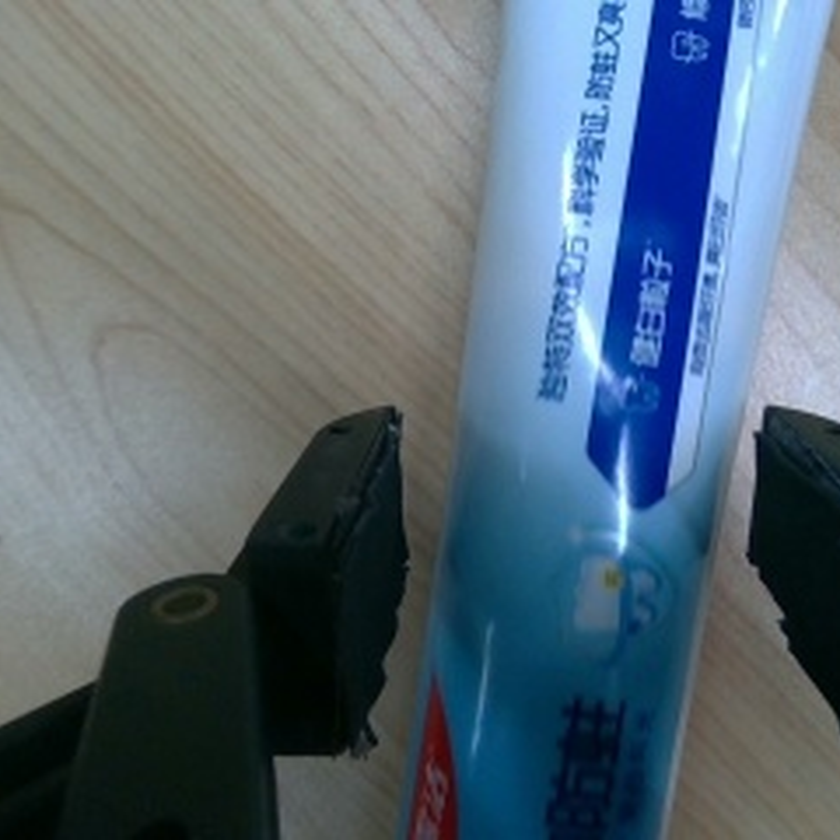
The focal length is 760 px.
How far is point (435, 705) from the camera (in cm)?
8.6
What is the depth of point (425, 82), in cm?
12.6
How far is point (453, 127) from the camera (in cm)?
12.6
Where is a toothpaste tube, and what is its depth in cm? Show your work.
Position in the image: (656, 89)
Edge pixels: (458, 399), (736, 434)
Size in the image = √((736 − 458)² + (434 − 399)²) = 280 px
Actual size ≈ 3.2 cm
Distance = focal length × actual size / size in the image = 760 × 3.2 / 280 = 8.7 cm
